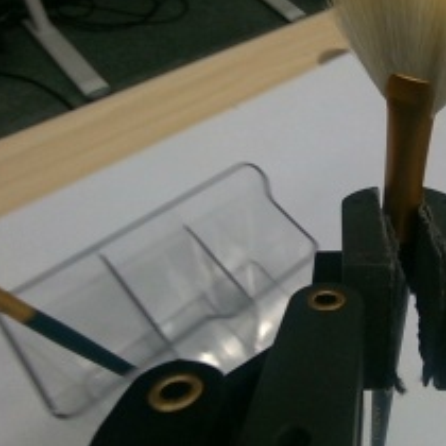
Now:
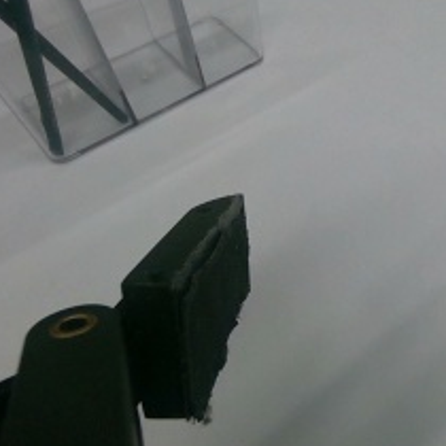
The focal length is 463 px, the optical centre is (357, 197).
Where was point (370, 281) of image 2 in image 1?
out of view
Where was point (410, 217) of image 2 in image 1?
out of view
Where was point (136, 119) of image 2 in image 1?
hidden
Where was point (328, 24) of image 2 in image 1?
hidden
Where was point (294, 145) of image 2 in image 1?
hidden
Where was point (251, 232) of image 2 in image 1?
out of view
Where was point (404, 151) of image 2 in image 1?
[435, 425]
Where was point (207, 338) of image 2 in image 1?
on the gripper
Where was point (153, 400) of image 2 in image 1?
on the gripper
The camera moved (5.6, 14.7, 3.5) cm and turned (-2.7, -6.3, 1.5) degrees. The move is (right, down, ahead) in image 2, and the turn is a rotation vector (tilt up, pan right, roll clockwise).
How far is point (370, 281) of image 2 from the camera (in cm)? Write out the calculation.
Same point in image 1: out of view, so can't triangulate
Depth by eye: about 20.1 cm
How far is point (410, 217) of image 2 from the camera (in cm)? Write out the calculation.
Same point in image 1: out of view, so can't triangulate
Depth by eye: about 22.0 cm
